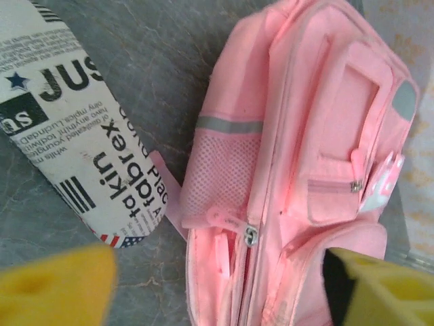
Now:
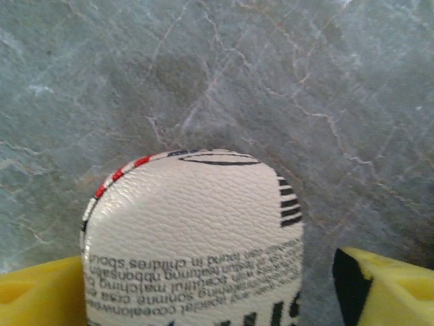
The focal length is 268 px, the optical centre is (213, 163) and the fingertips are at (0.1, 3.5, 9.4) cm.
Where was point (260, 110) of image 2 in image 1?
out of view
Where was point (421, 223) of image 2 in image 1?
[193, 65]
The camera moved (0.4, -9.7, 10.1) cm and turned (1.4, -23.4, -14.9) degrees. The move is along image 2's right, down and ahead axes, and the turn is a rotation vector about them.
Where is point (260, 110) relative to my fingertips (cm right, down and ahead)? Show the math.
In image 1: out of view, so can't triangulate
Depth ≈ 8.9 cm
Right of the camera = (x - centre x) * depth / focal length = (260 - 213) * 8.9 / 268 = 1.6 cm
Down from the camera = (y - centre y) * depth / focal length = (110 - 163) * 8.9 / 268 = -1.8 cm
Offset = (right, down, depth) - fingertips = (1.6, -1.8, 8.9) - (0.1, 3.5, 9.4) = (1.5, -5.3, -0.5) cm
Between the fingers? no
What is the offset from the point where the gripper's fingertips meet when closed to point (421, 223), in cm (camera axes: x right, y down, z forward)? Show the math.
In image 1: (193, 65)
Lens distortion: small
With the camera's turn undone = (193, 65) rotated by (-1.4, 23.4, 14.9) degrees = (332, 78)
Parallax in y = 78 - 223 = -145 px
Pixels from centre = 78 - 163 = -85 px
Depth = (focal length * move down - pixels from centre * move ahead) / parallax = (268 * (-9.7) - (-85) * 10.1) / (-145) = (-2599.6 - (-858.5)) / (-145) = -1741.1 / (-145) = 12.0 cm
Right of the camera = (x - centre x) * depth / focal length = (421 - 213) * 12.0 / 268 = 9.3 cm
Down from the camera = (y - centre y) * depth / focal length = (223 - 163) * 12.0 / 268 = 2.7 cm
Offset = (right, down, depth) - fingertips = (9.3, 2.7, 12.0) - (0.1, 3.5, 9.4) = (9.2, -0.8, 2.6) cm
Between the fingers? no
